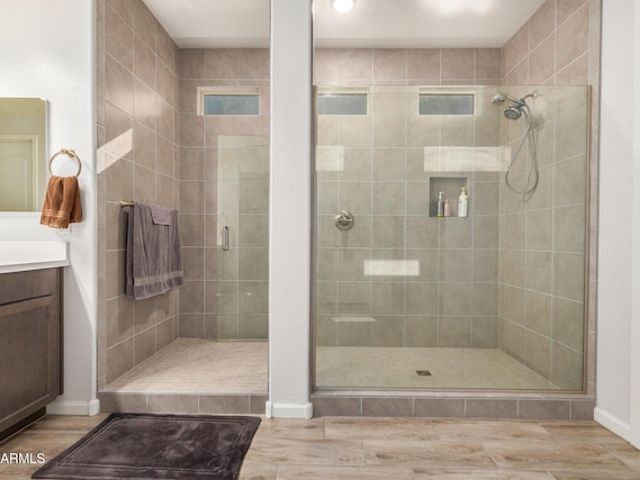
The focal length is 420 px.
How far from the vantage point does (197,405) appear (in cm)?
220

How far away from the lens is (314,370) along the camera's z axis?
2253 mm

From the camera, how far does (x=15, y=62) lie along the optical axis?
2203 millimetres

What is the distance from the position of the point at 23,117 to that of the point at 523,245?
9.00 ft

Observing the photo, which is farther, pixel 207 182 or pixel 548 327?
pixel 207 182

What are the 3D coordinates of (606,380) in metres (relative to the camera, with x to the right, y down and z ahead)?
(1.43, 0.70, 2.07)

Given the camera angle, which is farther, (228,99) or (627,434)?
(228,99)

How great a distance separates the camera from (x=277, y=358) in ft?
7.17

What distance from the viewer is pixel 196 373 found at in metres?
2.55

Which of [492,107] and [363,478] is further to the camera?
[492,107]

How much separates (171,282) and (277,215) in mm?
1375

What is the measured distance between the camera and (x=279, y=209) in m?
2.17

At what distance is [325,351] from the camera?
2256mm

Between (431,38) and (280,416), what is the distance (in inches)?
112

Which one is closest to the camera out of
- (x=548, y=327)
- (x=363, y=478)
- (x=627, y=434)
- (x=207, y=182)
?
(x=363, y=478)

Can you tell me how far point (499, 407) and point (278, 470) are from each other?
1203 mm

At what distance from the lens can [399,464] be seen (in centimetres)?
171

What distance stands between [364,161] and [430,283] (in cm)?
75

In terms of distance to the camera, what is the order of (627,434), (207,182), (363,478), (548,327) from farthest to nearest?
(207,182)
(548,327)
(627,434)
(363,478)

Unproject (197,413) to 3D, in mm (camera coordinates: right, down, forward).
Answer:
(-640, 905, 2190)

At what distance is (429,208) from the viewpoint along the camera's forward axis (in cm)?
223

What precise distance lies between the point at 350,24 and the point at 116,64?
1566 mm

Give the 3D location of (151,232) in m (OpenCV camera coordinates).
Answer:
(-1.12, -0.05, 2.80)
